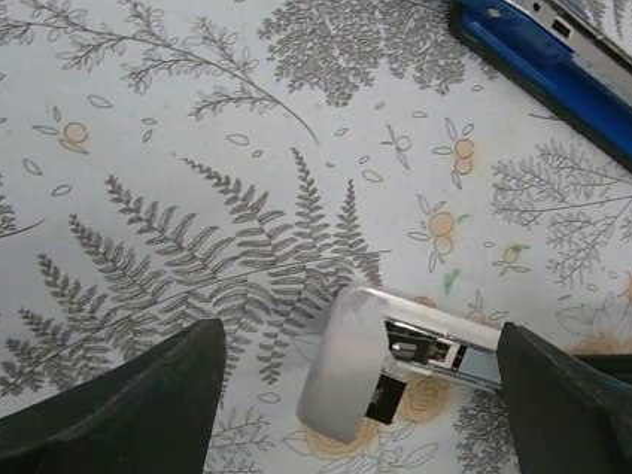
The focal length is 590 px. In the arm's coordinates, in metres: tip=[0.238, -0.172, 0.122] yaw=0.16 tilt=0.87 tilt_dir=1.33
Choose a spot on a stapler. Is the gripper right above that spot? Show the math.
Stapler: at (513, 15)
Where the gripper would land: (260, 287)
Gap right in the picture ≈ 0.099 m
Gap up in the picture ≈ 0.114 m
Picture right, in the arm's axes = (cos(yaw), sin(yaw)) = (cos(0.16), sin(0.16)) = (0.987, 0.159)
Picture up, in the arm's axes = (-sin(yaw), cos(yaw)) = (-0.159, 0.987)
Move = gap right × picture right + gap up × picture up = 0.099 × (0.987, 0.159) + 0.114 × (-0.159, 0.987) = (0.080, 0.128) m
Target = tip + move = (0.238, -0.172) + (0.080, 0.128) = (0.318, -0.044) m
Distance to move = √(0.080² + 0.128²) = 0.151 m
Lined up (within 0.02 m)? 0.151 ≥ 0.02, so no
